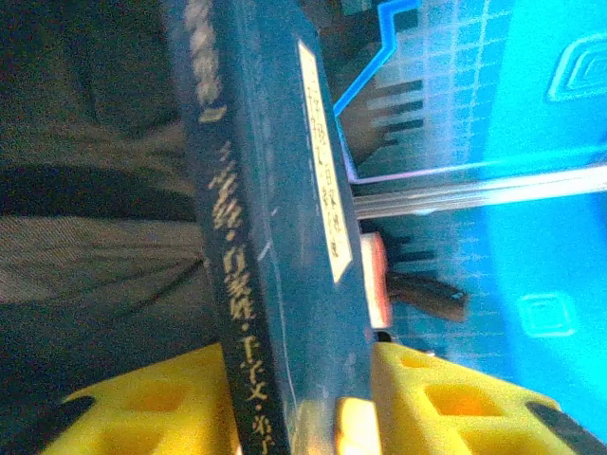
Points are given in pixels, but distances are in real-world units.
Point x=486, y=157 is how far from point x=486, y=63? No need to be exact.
0.24 meters

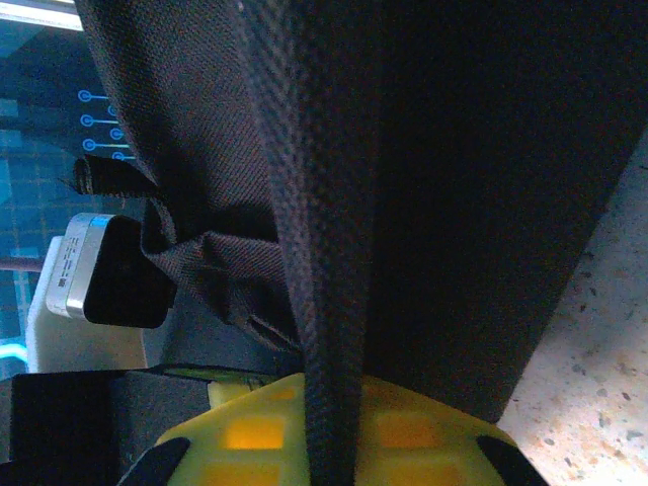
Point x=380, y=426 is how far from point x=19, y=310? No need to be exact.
0.72 meters

